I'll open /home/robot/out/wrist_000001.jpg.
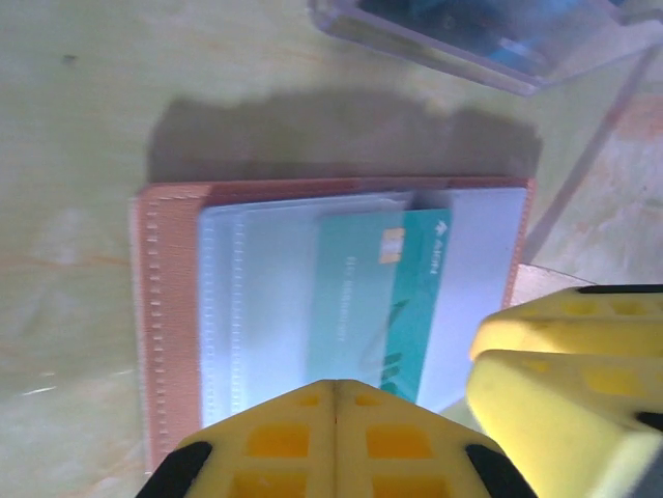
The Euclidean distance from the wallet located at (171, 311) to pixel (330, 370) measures 51 millimeters.
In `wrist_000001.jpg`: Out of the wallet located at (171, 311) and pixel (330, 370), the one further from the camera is pixel (330, 370).
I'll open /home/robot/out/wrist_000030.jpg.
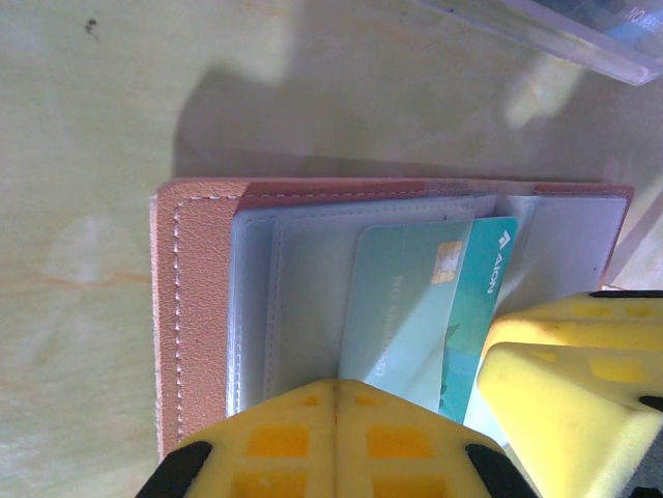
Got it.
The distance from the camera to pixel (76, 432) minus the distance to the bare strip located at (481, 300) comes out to -37 millimeters.
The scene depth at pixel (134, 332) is 75 millimeters.
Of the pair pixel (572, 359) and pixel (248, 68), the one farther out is pixel (572, 359).
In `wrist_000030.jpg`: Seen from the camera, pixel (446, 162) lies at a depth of 101 millimeters.
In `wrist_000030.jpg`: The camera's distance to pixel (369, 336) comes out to 94 millimeters.
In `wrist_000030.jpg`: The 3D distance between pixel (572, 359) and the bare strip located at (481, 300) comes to 26 millimeters.
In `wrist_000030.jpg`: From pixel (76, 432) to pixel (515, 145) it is 123 millimeters.
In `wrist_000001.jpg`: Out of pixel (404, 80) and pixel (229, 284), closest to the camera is pixel (229, 284).
